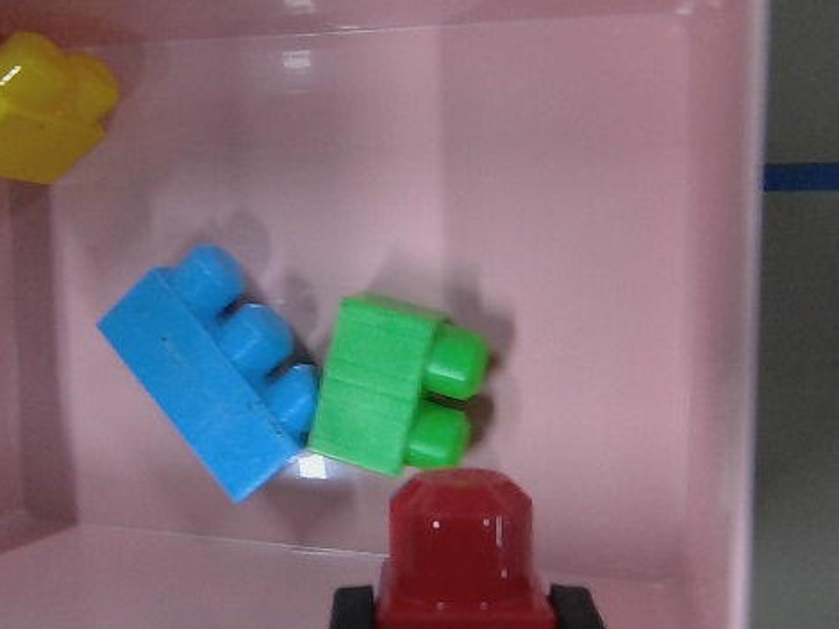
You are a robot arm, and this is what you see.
Q: The blue block located at (207,356) length?
A: close to 9.5 centimetres
Q: Find the true width of the blue block located at (207,356).
A: Around 6.1 centimetres, I'd say.
Q: What's the 3D distance the red block located at (465,622) to the blue block located at (207,356)?
A: It's about 21.9 centimetres.
